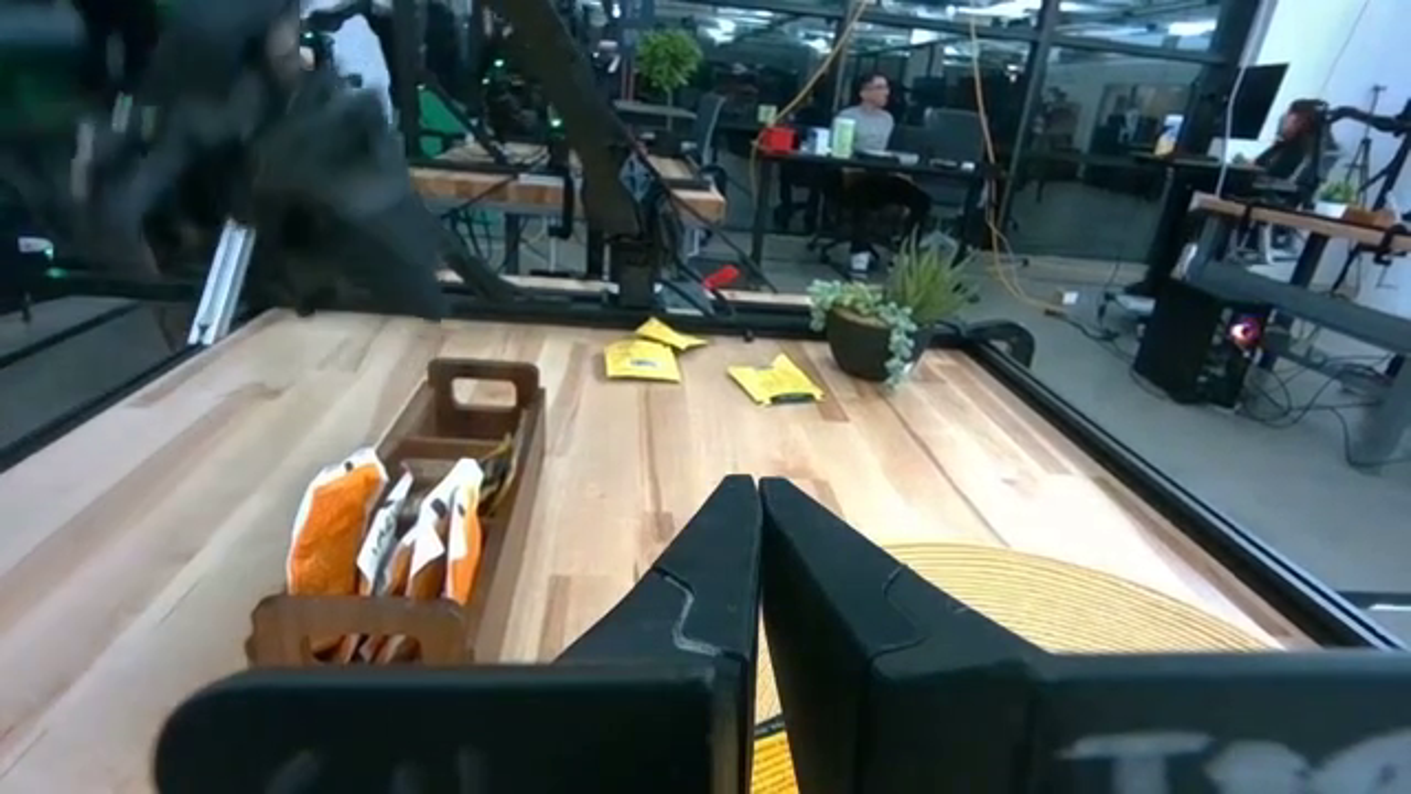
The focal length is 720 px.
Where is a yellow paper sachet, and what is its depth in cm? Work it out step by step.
Position in the image: (640, 360)
Endpoints: (604, 357), (675, 362)
Apparent span = √((675 − 604)² + (362 − 357)²) = 71 px
Physical span ≈ 6.4 cm
Distance from the camera = focal length × physical span ÷ apparent span = 720 × 6.4 ÷ 71 = 64.9 cm
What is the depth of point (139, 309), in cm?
69.9
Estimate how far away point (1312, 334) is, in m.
3.290
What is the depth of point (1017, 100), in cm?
438.9
